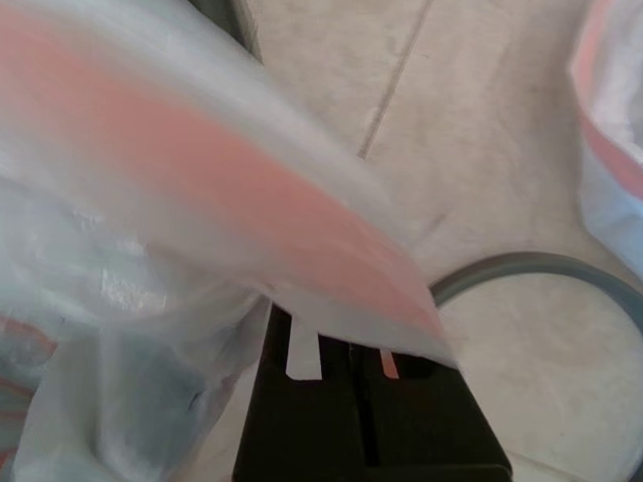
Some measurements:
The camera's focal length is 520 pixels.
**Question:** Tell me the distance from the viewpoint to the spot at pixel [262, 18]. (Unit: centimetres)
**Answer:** 37.0 centimetres

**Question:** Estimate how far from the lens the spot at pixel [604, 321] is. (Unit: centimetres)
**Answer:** 41.0 centimetres

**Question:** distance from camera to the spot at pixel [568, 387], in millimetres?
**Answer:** 415 millimetres

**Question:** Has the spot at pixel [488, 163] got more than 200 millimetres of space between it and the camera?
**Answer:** Yes

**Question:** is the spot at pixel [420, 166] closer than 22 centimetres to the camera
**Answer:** No

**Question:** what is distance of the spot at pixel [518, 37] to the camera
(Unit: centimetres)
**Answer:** 38.5 centimetres

